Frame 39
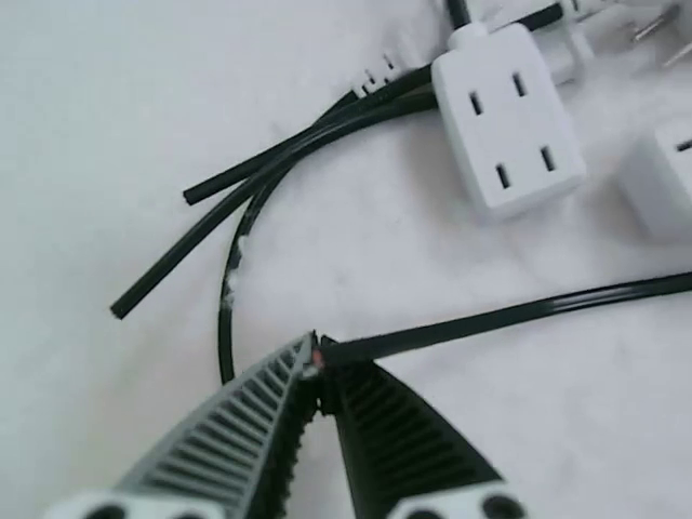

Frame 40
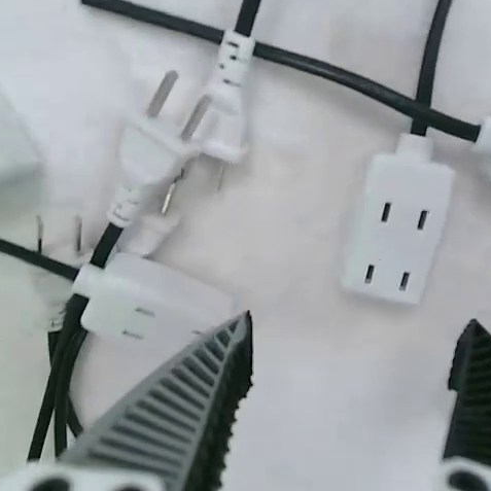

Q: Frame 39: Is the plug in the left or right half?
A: right
